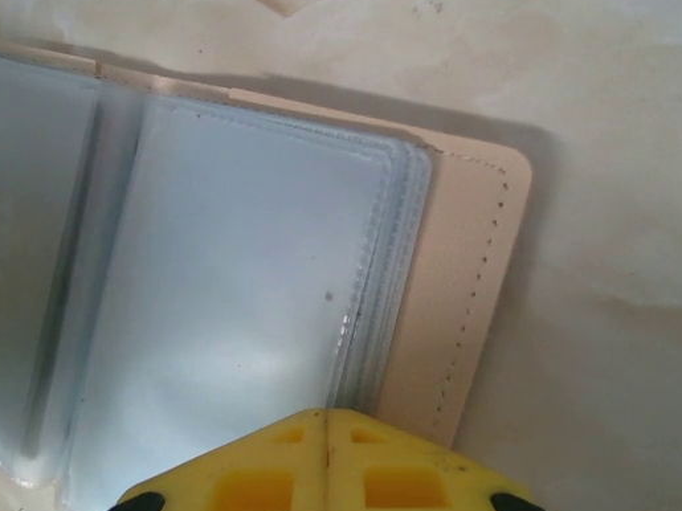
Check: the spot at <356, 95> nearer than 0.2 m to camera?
Yes.
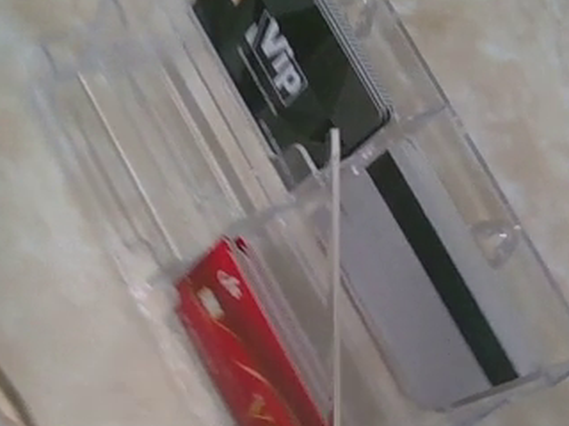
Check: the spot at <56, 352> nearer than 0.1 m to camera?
No.
